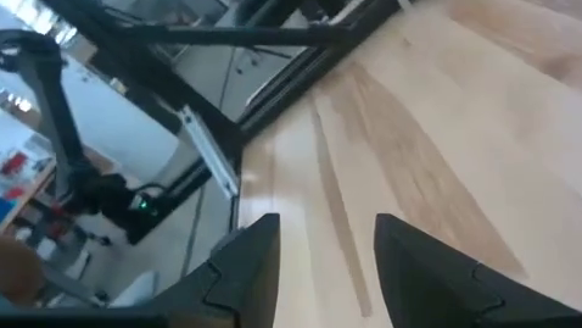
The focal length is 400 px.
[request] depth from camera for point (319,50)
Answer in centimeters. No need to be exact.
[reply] roughly 57 cm
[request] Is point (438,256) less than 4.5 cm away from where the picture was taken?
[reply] no
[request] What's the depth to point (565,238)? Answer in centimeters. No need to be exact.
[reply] roughly 20 cm
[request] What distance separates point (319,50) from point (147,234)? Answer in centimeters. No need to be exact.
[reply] roughly 43 cm
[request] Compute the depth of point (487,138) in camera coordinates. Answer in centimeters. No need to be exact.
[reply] roughly 27 cm
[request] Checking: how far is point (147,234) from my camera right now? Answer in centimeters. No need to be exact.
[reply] roughly 69 cm
